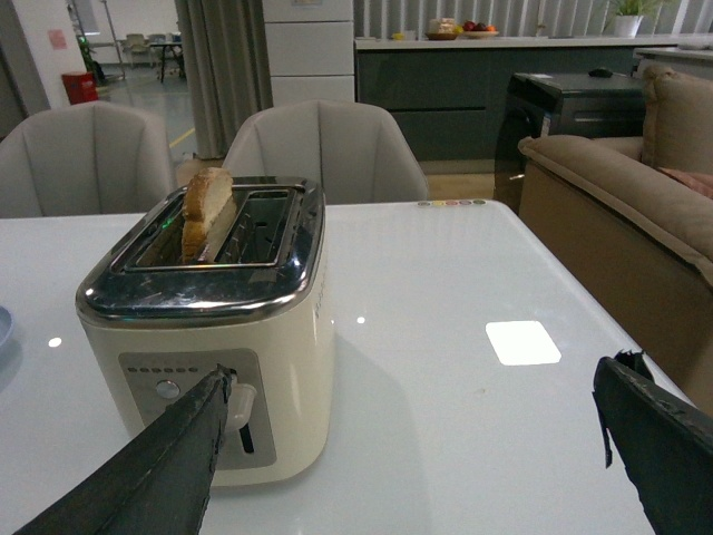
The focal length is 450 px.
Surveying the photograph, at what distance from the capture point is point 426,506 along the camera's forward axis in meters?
0.35

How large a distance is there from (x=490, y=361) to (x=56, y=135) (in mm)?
1080

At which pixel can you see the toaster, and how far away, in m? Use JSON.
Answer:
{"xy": [213, 336], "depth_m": 0.250}

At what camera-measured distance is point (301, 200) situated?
40.4 cm

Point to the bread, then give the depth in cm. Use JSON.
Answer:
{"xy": [208, 213], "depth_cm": 34.1}

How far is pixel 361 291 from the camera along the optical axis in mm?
614

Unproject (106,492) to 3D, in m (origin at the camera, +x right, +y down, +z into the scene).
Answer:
(-0.037, 0.032, 0.065)

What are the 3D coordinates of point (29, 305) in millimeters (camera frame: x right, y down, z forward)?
(-444, 45, 594)

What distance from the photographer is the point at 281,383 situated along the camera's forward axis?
279mm

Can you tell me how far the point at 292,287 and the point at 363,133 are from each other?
0.84m

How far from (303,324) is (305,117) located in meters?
0.88

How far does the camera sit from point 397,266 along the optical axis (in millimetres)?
672

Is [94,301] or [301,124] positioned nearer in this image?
[94,301]

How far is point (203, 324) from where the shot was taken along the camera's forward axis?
24.8cm

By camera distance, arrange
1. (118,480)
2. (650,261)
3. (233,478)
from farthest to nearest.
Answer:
1. (650,261)
2. (233,478)
3. (118,480)

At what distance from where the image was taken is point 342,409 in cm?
43.4

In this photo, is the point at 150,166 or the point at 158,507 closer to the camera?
the point at 158,507

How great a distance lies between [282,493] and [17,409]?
0.29 metres

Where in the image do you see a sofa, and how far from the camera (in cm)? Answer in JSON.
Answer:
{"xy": [624, 213], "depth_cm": 116.3}

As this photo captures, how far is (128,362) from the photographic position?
0.849 feet
